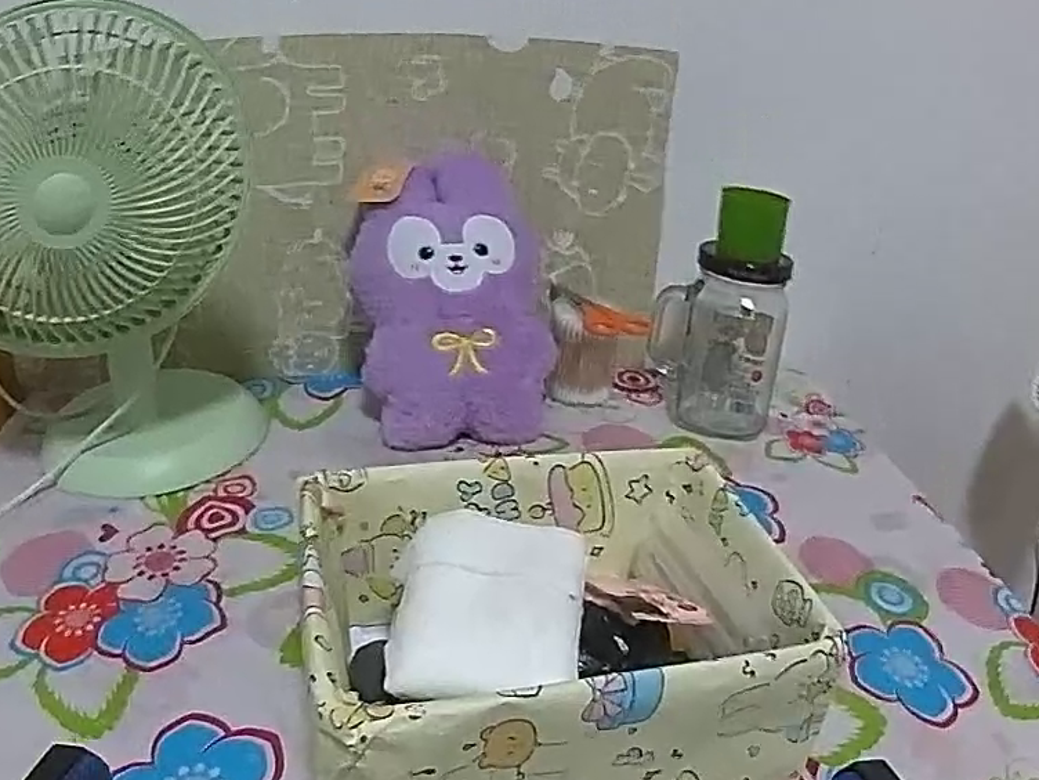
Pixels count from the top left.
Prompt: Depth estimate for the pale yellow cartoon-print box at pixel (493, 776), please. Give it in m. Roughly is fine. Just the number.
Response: 0.28

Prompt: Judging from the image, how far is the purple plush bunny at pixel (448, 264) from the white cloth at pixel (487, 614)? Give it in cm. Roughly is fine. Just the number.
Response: 33

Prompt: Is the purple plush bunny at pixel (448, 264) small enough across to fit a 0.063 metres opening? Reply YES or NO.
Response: NO

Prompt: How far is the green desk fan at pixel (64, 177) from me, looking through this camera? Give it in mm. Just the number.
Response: 383

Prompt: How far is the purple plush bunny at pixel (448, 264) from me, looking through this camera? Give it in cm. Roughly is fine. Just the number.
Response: 58

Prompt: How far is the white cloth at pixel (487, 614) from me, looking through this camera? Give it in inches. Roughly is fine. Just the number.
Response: 13

